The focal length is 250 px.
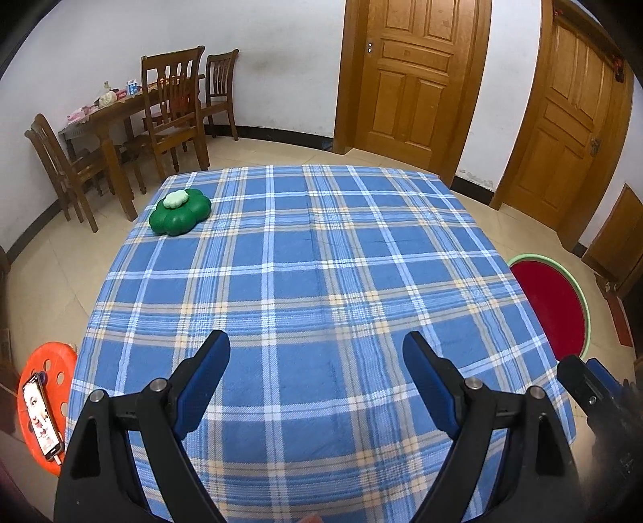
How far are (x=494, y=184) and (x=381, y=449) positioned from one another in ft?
6.410

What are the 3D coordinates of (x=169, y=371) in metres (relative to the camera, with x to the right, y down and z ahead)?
(-0.134, 0.095, 0.179)

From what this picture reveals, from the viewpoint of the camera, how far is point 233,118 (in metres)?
1.906

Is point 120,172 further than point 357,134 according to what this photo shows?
No

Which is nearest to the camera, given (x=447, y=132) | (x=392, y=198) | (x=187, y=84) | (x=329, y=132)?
(x=392, y=198)

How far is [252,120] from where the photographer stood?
1.958 metres

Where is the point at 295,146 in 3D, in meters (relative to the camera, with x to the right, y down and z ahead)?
(-0.204, -1.039, 1.964)

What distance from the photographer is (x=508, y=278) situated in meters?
0.273

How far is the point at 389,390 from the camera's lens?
0.597 ft

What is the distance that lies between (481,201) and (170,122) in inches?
85.46

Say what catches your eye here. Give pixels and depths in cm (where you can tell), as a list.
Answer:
- table (322, 250): 29.1 cm
- orange stool (55, 388)

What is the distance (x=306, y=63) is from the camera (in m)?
1.419

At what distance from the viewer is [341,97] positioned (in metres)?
1.530

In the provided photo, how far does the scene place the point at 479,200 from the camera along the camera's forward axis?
1563 mm

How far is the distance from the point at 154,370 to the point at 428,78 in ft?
6.882

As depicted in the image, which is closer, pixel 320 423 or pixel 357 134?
pixel 320 423

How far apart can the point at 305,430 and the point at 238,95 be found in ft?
8.124

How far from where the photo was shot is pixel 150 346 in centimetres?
19.2
